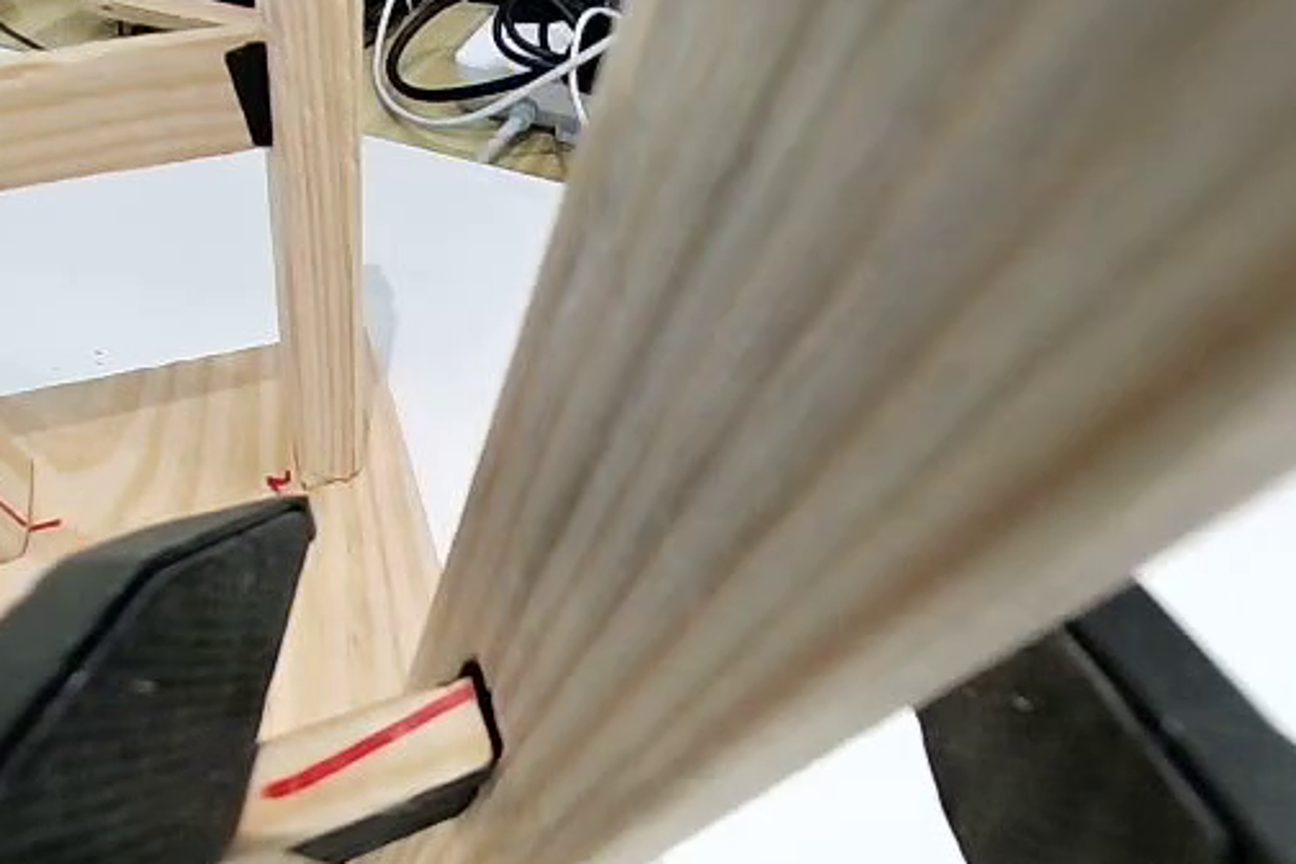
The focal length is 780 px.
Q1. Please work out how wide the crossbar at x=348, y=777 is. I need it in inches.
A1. 0.6 inches

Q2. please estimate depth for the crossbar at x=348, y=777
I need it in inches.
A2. 3.3 inches

